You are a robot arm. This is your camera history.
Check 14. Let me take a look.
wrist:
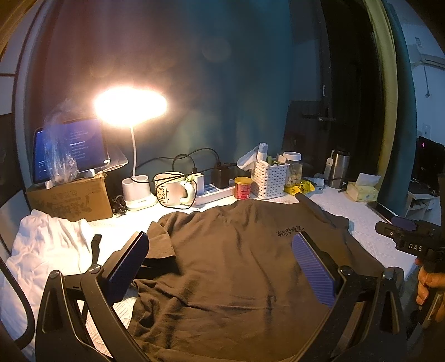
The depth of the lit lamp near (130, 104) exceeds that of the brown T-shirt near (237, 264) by 2.2 in.
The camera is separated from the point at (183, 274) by 10.7 in.
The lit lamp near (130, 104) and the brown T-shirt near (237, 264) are 17.3 in apart.
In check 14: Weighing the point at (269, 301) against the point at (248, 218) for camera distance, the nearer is the point at (269, 301).
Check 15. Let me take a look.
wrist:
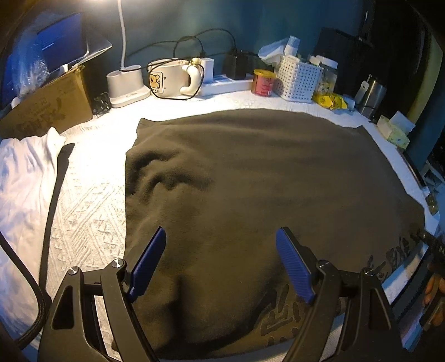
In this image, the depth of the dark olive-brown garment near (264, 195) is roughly 7.6 in.
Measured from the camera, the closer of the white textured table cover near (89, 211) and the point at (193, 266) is the point at (193, 266).
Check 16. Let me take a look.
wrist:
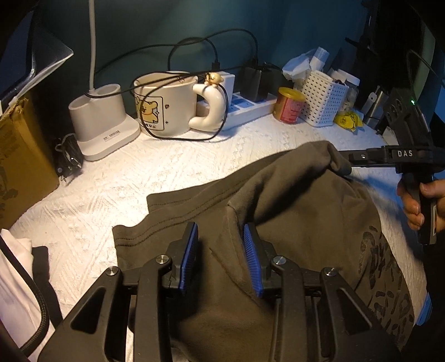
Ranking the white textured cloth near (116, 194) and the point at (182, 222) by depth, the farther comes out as the white textured cloth near (116, 194).
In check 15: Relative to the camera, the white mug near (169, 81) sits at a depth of 12.4 in.
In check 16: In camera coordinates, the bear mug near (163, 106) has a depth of 7.9 in.
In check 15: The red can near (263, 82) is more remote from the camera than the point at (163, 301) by 9.5 in.
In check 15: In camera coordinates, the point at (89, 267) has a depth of 4.9 in.
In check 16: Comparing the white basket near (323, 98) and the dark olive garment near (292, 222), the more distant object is the white basket.
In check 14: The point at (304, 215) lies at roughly 16.9 in from the camera.
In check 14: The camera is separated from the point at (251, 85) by 18.0 in.
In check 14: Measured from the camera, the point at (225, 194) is 22.3 in away.
